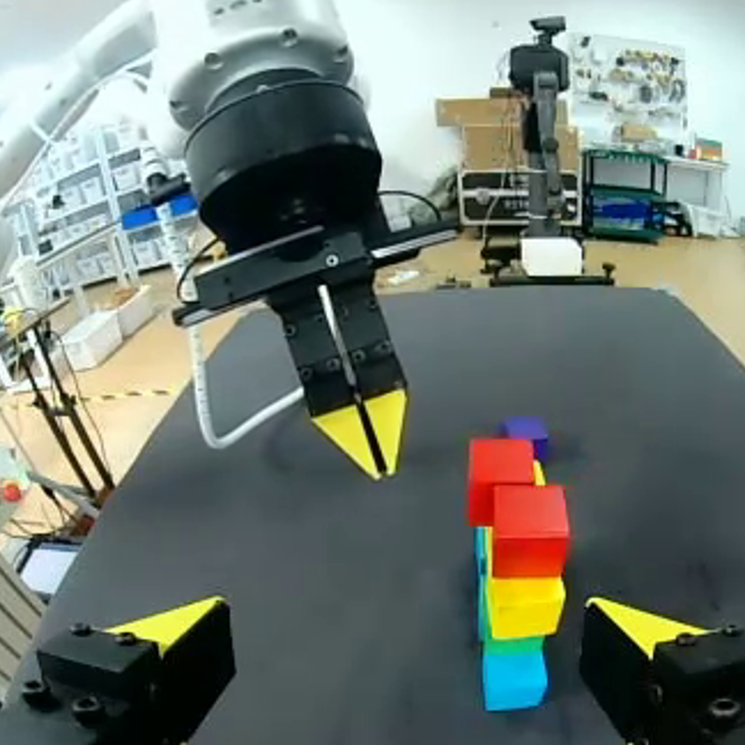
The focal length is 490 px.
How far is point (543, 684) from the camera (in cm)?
21.7
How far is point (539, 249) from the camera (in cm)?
233.8
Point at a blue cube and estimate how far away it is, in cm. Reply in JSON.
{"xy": [513, 677], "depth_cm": 22.0}
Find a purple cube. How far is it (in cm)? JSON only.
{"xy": [534, 424], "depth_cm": 39.0}
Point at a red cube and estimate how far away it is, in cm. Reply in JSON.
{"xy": [530, 532], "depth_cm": 18.8}
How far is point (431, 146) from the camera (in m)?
3.651
